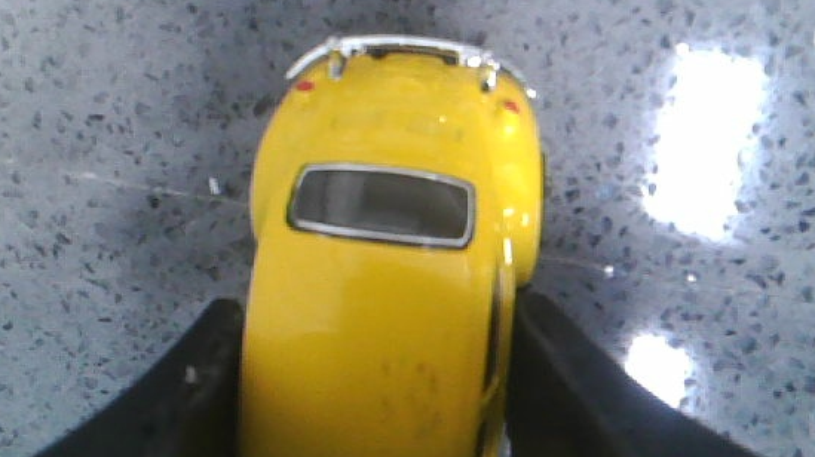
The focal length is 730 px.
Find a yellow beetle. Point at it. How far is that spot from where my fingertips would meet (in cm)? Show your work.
Where the fingertips would meet: at (373, 387), depth ≈ 11.6 cm
Yellow beetle: at (397, 201), depth ≈ 9.9 cm
Ahead = object depth − fingertip depth = 9.9 − 11.6 = -1.7 cm
Right of the fingertips ≈ 0.3 cm
Down from the fingertips ≈ -3.0 cm
Straight-line distance = √(ahead² + right² + down²) = √((-1.7)² + 0.3² + (-3.0)²) = 3.5 cm
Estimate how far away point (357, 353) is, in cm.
9.6
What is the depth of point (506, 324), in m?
0.104
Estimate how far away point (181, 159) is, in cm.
14.0
